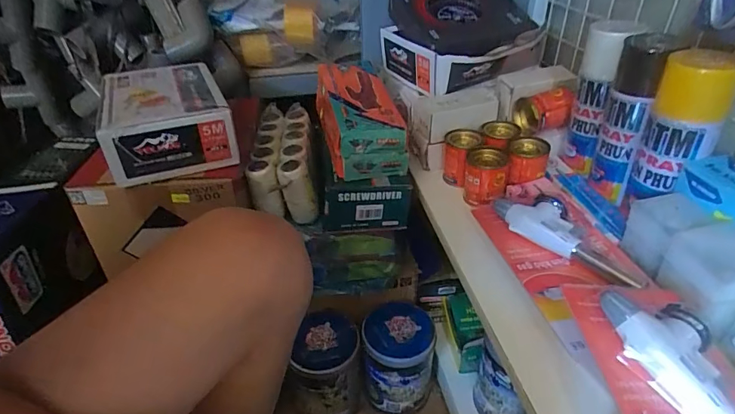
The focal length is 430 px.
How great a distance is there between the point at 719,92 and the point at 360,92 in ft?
1.524

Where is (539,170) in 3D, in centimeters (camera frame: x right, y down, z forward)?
(23.1, -4.9, 58.3)

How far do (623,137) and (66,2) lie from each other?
82.5 cm

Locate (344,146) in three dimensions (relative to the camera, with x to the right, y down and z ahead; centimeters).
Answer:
(-3.1, -8.3, 58.9)

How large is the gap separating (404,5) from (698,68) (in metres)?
0.484

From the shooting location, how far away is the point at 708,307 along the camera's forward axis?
37.1 cm

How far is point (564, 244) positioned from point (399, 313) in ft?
1.056

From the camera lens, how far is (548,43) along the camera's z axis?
2.645ft

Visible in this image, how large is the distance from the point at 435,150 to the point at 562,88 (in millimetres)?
206

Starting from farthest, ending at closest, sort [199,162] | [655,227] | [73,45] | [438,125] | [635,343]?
[73,45], [438,125], [199,162], [655,227], [635,343]

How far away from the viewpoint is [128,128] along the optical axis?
19.97 inches

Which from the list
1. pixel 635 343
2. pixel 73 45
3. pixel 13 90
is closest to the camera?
pixel 635 343

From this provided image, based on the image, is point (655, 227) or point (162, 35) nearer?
point (655, 227)

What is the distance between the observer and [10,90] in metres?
0.819

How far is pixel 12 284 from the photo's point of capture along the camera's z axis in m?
0.581

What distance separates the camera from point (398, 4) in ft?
2.583

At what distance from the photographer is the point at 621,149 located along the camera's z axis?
1.717ft

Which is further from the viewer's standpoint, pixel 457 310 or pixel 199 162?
pixel 457 310

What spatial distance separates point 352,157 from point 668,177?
0.370m

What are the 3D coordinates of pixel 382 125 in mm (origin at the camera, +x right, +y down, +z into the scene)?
(22, -115, 607)

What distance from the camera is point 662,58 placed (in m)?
0.448

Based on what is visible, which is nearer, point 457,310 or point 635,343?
point 635,343

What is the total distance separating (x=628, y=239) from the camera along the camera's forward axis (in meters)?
0.458
